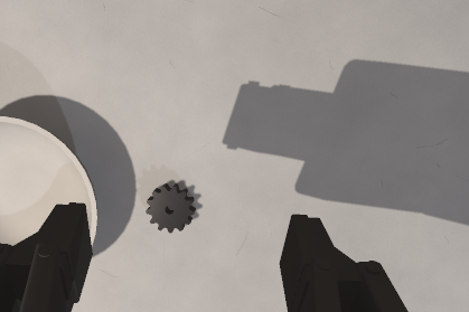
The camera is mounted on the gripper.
Q: Which is closest to the gripper fingers — the gear at <168, 215> or the bowl at <0, 186>?
A: The gear.
Q: L/R offset to the surface at <241, 246> from the tips?
A: Right 0.028 m.
Q: Tell me the along-axis distance from the gripper's tips to the surface at <241, 246>.
A: 0.067 m.
